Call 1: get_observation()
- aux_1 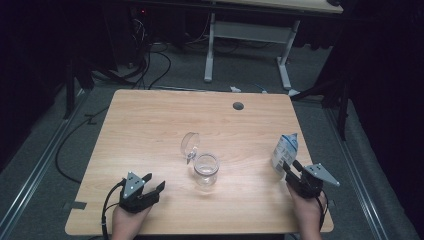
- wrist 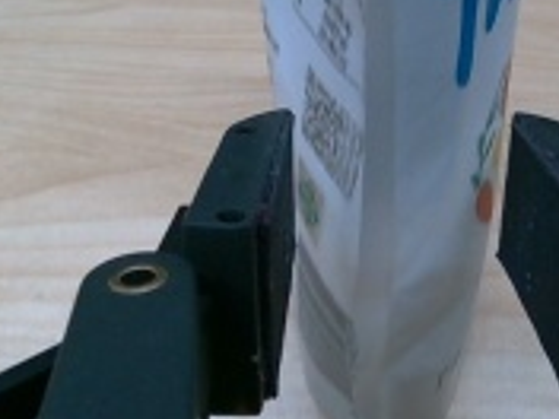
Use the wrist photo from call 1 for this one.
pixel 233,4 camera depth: 29.7 cm.
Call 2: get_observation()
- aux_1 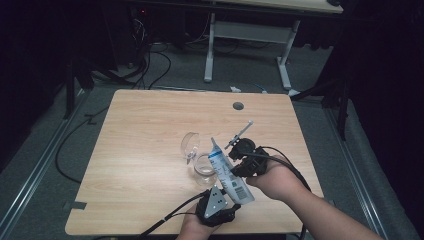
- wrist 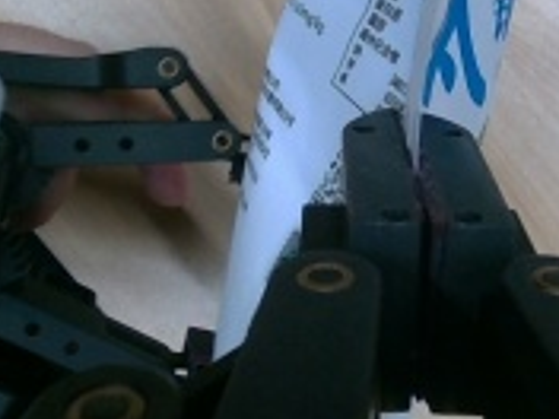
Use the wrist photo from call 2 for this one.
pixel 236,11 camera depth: 26.4 cm.
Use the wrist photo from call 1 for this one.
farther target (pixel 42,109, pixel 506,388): Pixel 42,109.
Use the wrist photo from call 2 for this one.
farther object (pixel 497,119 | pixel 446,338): Pixel 497,119.
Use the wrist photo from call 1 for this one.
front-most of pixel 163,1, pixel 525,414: Pixel 525,414.
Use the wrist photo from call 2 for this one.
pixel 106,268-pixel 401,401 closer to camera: Pixel 401,401.
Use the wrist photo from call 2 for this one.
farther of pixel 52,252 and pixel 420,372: Pixel 52,252.
